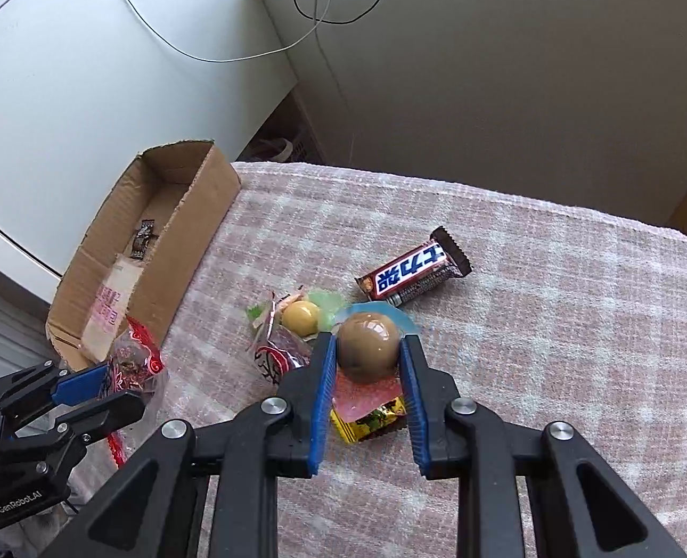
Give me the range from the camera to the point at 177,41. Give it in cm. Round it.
38 centimeters

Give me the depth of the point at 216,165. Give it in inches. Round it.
11 inches

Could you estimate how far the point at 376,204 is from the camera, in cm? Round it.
27 centimeters

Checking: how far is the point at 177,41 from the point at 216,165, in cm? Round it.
32 centimeters

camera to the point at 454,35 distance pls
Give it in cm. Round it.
42 centimeters

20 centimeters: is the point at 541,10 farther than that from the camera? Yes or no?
Yes

